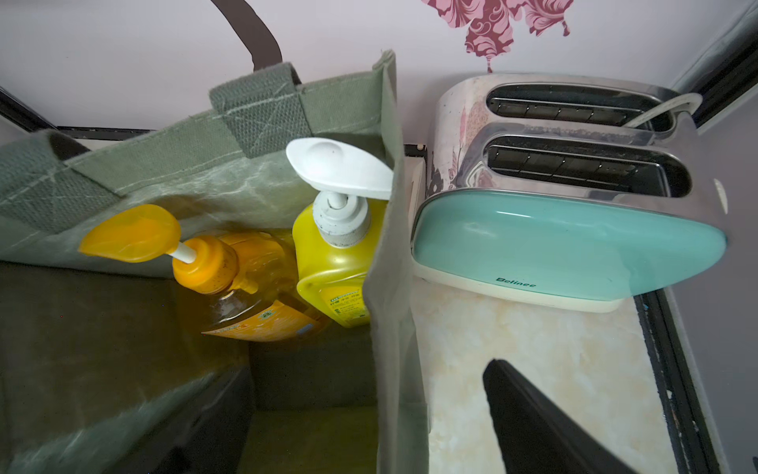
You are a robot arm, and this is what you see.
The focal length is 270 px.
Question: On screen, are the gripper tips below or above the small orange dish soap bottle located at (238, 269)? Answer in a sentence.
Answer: The gripper tips appear below the small orange dish soap bottle located at (238, 269) in the camera image.

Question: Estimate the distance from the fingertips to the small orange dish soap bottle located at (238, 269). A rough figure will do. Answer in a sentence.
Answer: The gap from the gripper tips to the small orange dish soap bottle located at (238, 269) is around 16 cm.

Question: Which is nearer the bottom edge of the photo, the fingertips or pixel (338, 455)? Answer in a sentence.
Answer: Pixel (338, 455) is nearer the bottom of the photo than the fingertips.

